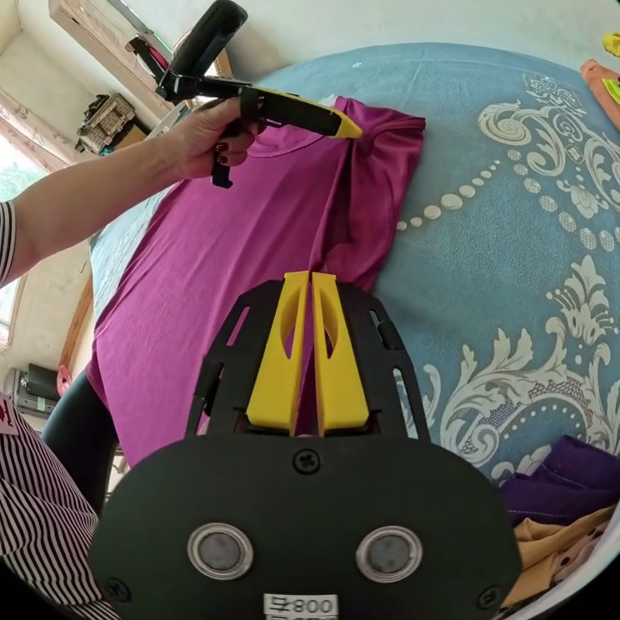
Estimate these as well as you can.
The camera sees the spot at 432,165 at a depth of 17.0 centimeters.
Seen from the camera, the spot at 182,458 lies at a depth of 4.6 centimeters.
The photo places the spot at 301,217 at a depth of 21.9 centimeters.
